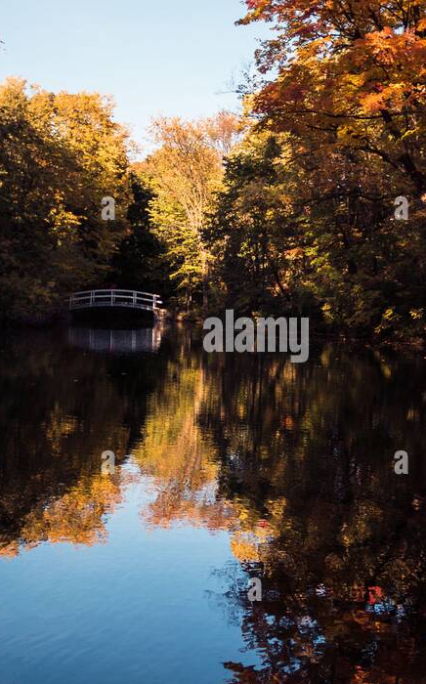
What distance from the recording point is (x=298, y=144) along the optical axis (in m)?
36.2

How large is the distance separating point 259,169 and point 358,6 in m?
25.5

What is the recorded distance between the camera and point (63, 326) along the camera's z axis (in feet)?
185

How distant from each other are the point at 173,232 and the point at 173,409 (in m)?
50.6

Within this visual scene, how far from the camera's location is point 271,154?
4904 cm

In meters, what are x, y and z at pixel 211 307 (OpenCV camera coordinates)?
(-0.07, -2.33, 60.59)

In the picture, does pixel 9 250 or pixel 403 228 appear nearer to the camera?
pixel 403 228

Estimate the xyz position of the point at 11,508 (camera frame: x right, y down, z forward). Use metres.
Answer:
(-2.44, 2.02, 10.83)

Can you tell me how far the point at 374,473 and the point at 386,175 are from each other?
21.4m

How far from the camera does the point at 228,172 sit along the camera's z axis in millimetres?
52107

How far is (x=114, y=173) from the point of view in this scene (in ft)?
236

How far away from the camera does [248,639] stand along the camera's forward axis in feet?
22.8

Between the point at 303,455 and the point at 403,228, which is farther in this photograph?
the point at 403,228

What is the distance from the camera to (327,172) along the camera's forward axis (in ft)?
115

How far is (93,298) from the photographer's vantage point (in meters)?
62.8

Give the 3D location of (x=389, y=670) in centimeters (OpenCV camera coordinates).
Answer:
(126, 234, 620)

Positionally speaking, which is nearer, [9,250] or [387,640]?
[387,640]

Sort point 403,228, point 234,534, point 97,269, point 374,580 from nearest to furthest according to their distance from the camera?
point 374,580
point 234,534
point 403,228
point 97,269

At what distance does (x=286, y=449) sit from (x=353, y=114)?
13939 millimetres

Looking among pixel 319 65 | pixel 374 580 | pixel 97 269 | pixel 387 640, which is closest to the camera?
pixel 387 640

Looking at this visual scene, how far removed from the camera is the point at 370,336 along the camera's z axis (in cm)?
4187

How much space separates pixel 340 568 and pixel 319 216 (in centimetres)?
2714

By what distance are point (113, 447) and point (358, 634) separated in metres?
8.65
